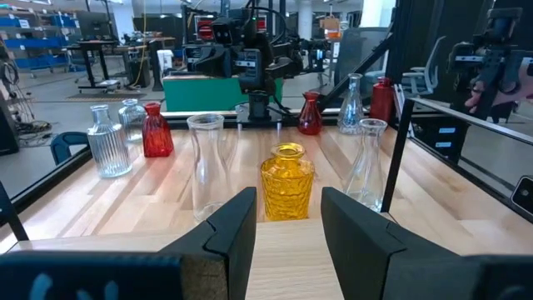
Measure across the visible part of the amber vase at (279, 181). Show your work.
Real size ≈ 6.8 cm
Edge pixels: (261, 181), (312, 181)
Apparent size = 312 − 261 = 51 px
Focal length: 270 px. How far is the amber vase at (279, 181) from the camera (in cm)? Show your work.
Depth = focal length × real size / apparent size = 270 × 6.8 / 51 = 36.0 cm
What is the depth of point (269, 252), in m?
0.260
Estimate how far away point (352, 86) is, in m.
0.672
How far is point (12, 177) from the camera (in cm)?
232.7
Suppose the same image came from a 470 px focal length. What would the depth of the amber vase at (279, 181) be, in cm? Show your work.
Depth = focal length × real size / apparent size = 470 × 6.8 / 51 = 62.7 cm
